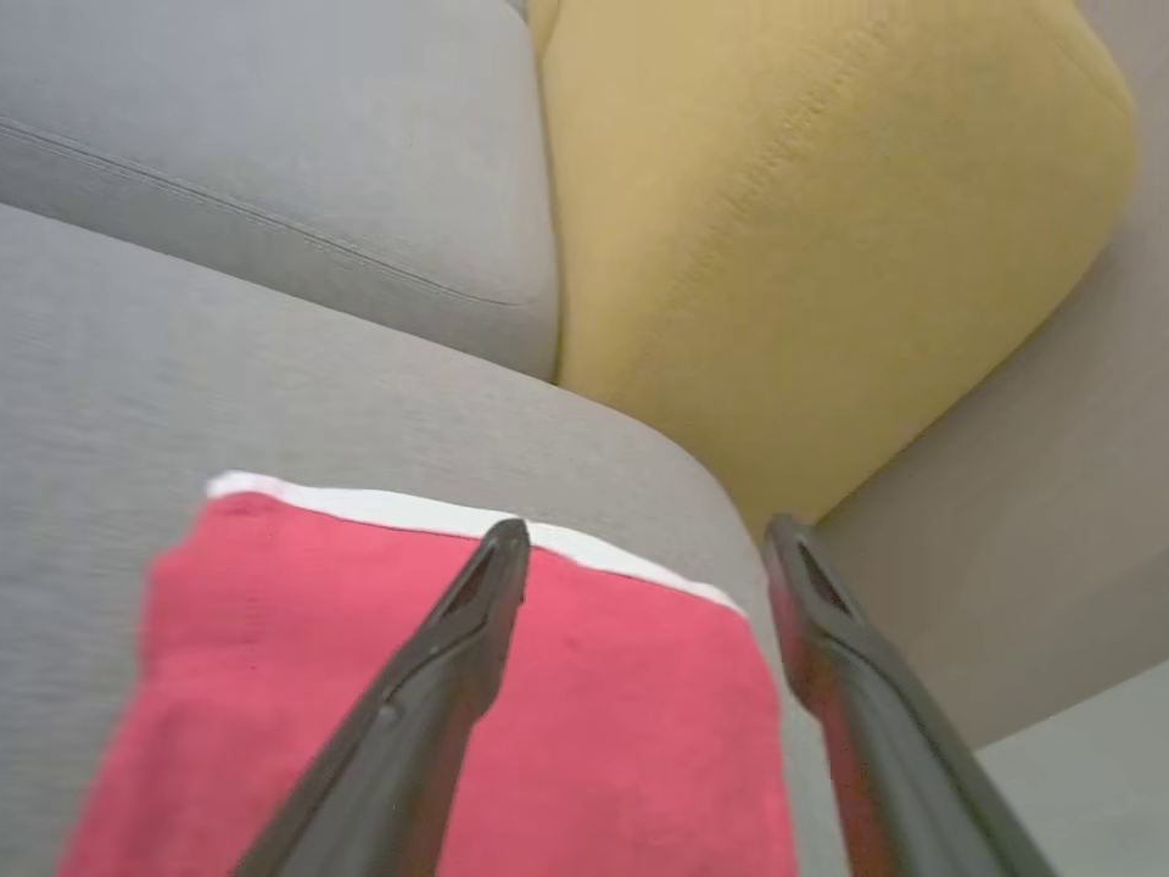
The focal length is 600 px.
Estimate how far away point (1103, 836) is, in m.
0.59
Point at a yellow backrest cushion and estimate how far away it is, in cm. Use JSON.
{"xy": [844, 162], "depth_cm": 35.9}
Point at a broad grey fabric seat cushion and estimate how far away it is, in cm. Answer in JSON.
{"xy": [297, 141], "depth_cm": 40.1}
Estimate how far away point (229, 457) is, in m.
0.20
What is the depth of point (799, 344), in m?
0.45
